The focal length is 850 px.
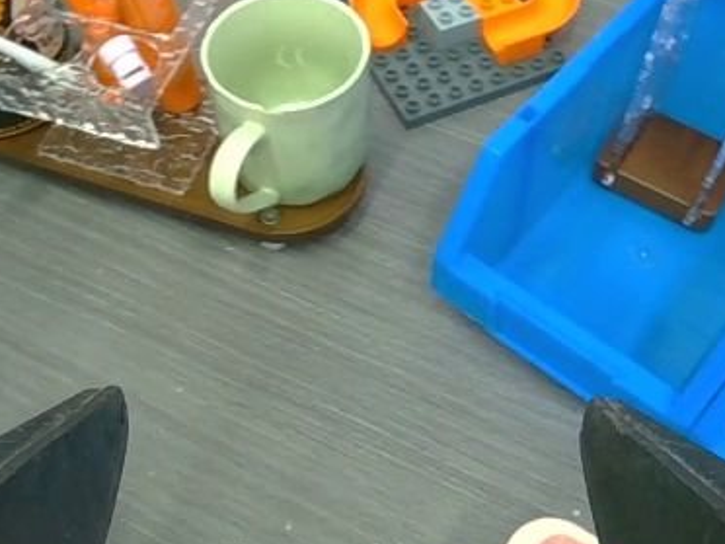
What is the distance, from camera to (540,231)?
1.685 ft

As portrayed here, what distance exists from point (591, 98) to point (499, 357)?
15.2 centimetres

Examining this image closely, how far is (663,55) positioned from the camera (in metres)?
0.46

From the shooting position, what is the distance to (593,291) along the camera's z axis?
1.604 ft

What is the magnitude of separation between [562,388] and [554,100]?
15.4cm

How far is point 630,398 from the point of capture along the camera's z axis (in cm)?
39.9

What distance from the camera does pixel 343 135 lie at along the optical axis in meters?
0.45

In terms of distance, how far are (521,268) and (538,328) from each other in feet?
0.27

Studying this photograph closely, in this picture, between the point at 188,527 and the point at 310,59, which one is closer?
the point at 188,527

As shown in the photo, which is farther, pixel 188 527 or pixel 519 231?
pixel 519 231

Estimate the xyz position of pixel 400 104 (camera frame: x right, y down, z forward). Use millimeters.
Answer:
(25, -111, 566)

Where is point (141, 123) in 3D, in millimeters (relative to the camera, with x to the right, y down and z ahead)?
(-114, -76, 441)

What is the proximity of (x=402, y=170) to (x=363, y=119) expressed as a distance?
0.277 feet

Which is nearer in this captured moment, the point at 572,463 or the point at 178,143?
the point at 572,463

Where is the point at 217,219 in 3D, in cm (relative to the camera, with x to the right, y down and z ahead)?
(-8.4, -3.0, 49.1)

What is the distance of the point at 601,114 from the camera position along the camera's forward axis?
0.50 metres

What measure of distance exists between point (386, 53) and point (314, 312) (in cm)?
20.6

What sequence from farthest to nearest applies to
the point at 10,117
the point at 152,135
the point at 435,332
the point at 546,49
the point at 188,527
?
the point at 546,49 > the point at 10,117 > the point at 435,332 > the point at 152,135 > the point at 188,527

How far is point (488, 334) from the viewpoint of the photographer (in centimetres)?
47.8

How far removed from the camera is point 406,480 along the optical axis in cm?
43.1

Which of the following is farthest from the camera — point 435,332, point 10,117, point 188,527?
point 10,117

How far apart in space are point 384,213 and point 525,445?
6.66 inches

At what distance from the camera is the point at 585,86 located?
452 mm
